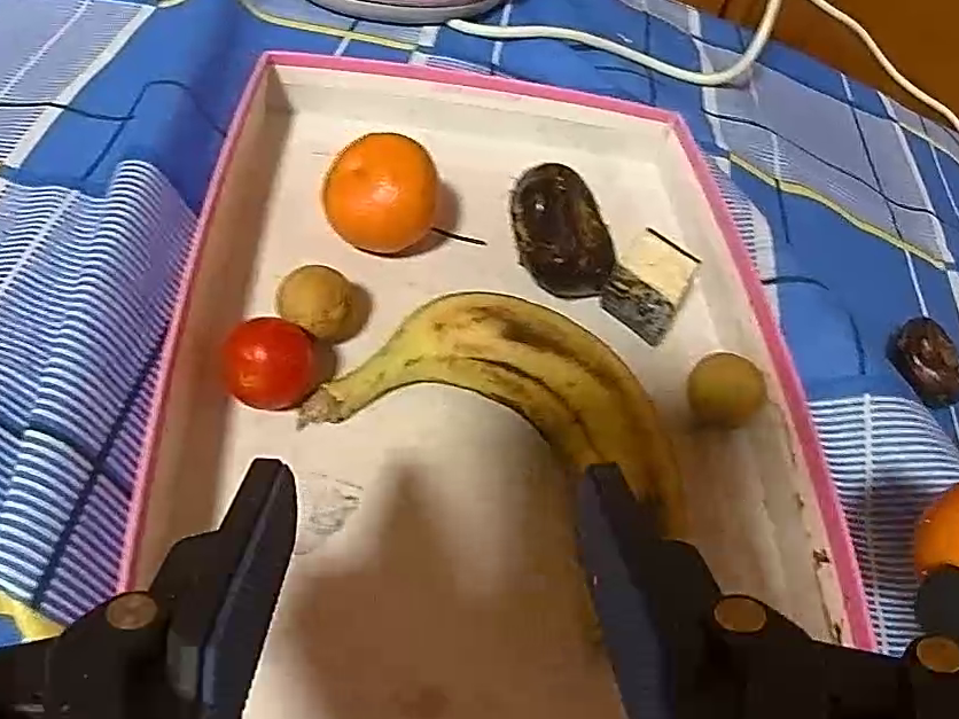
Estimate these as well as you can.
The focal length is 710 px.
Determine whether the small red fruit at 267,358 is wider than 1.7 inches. no
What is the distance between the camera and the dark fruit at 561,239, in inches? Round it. 9 inches
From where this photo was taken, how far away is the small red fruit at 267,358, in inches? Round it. 7 inches
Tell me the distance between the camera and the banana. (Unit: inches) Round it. 8 inches
